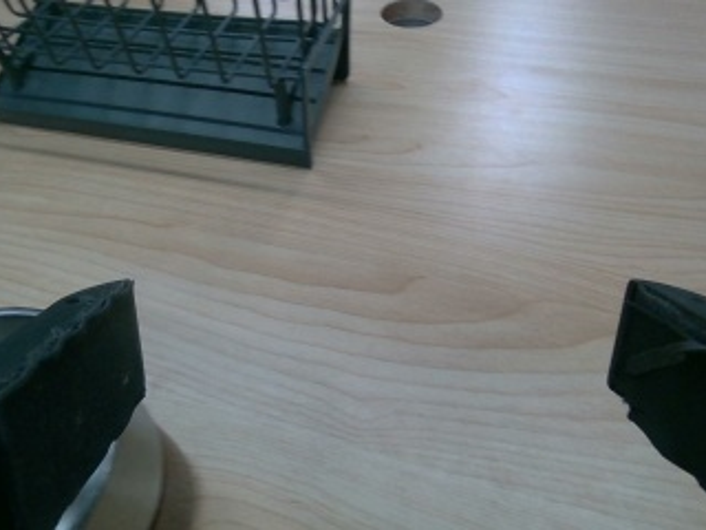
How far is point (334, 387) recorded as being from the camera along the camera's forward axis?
20.0 centimetres

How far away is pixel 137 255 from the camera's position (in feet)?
0.800

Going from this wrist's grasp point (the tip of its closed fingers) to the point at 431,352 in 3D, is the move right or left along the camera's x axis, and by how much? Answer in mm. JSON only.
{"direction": "right", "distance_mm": 29}

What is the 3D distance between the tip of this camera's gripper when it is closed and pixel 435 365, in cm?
10.3

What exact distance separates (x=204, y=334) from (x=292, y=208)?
8.5cm

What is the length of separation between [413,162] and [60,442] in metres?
0.244

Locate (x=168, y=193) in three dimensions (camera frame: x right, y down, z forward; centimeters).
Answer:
(-10.6, -4.1, 27.1)

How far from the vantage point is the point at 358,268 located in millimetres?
236

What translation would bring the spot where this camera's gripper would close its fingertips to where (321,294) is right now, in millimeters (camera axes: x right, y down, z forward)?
(-20, 6, 115)

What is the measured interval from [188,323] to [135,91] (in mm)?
169

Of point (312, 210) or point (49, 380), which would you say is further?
point (312, 210)

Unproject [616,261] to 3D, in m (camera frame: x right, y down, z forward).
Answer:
(0.127, -0.002, 0.235)

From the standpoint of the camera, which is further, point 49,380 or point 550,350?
point 550,350

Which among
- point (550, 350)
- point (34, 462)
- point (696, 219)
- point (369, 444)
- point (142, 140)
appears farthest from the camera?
point (142, 140)

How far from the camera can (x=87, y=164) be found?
0.287 m

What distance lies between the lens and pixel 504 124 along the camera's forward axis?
29.9 cm

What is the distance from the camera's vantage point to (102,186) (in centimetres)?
27.5

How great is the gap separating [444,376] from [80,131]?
273 mm

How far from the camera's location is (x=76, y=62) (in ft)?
1.018

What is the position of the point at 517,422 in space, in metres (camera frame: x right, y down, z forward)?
(0.064, 0.062, 0.190)

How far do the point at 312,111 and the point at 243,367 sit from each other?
6.06 inches

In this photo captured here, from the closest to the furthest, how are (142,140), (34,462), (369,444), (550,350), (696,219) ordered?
1. (34,462)
2. (369,444)
3. (550,350)
4. (696,219)
5. (142,140)

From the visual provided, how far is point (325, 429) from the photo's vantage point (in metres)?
0.189

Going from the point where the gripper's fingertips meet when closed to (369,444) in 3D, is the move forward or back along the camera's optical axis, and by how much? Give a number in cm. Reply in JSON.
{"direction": "forward", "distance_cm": 7.3}

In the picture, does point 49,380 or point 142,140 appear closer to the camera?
point 49,380

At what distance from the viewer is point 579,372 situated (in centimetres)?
20.2

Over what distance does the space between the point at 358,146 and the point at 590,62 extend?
0.181 meters
